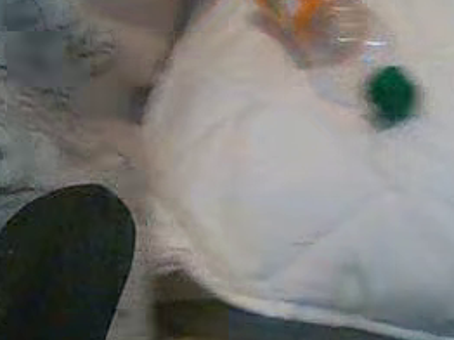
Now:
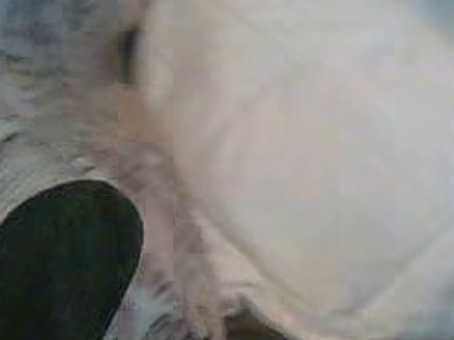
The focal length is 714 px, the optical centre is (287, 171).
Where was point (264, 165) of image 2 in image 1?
[215, 171]
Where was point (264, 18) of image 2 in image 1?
[239, 74]
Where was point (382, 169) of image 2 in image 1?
[302, 174]
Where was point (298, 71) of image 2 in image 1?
[254, 108]
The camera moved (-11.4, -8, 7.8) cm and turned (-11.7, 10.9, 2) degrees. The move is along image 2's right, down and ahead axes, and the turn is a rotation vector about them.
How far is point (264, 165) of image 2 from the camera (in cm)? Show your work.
Match in image 1: (215, 171)
Lens distortion: small
Without the rotation = (215, 171) rotated by (11.7, -10.9, -2) degrees = (67, 25)
Parallax in x = 67 - 264 = -197 px
Pixels from centre = 67 - 287 = -220 px
Depth = (focal length * move right - pixels from centre * move ahead) / parallax = (714 * (-11.4) - (-220) * 7.8) / (-197) = (-8139.6 - (-1716)) / (-197) = -6423.6 / (-197) = 32.6 cm
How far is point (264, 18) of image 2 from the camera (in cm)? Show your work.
Match in image 1: (239, 74)
Lens distortion: small
Without the rotation = (239, 74) rotated by (11.7, -10.9, -2) degrees = (86, -83)
Parallax in x = 86 - 264 = -178 px
Pixels from centre = 86 - 287 = -201 px
Depth = (focal length * move right - pixels from centre * move ahead) / parallax = (714 * (-11.4) - (-201) * 7.8) / (-178) = (-8139.6 - (-1567.8)) / (-178) = -6571.8 / (-178) = 36.9 cm
